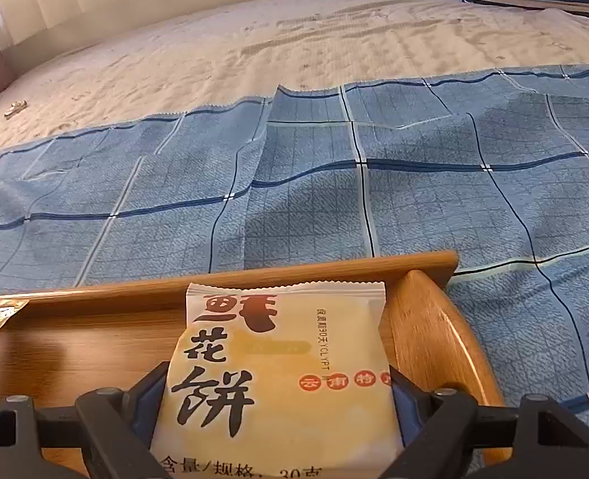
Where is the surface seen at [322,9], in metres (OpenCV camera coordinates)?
(0.071, -0.548, 0.886)

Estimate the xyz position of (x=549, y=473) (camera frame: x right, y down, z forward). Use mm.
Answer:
(43, 37, 51)

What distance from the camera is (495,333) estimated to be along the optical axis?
202 millimetres

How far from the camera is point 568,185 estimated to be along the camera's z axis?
0.277 meters

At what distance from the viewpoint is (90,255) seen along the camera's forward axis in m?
0.306

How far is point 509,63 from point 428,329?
496mm

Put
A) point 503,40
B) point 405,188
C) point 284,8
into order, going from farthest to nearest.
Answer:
point 284,8 > point 503,40 > point 405,188

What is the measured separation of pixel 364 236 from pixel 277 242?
5.7 cm

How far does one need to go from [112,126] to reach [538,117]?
0.520 m

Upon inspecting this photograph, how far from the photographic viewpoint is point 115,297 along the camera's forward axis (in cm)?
24.1

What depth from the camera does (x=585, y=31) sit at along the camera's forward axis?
0.624 metres

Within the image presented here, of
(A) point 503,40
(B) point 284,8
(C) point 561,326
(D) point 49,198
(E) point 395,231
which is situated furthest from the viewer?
(B) point 284,8

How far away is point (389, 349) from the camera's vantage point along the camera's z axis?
0.663ft

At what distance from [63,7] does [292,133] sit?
1317 mm

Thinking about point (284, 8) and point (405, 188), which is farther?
point (284, 8)

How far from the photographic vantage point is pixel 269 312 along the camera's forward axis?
0.456 ft

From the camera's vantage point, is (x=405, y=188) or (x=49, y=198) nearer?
(x=405, y=188)

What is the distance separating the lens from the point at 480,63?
1.659ft

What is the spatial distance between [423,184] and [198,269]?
0.174 meters

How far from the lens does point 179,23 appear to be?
1096mm

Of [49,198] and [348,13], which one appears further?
[348,13]

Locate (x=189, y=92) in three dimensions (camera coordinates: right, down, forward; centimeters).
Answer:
(-15.2, -21.8, 57.5)

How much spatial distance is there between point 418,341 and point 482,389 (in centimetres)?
4.8
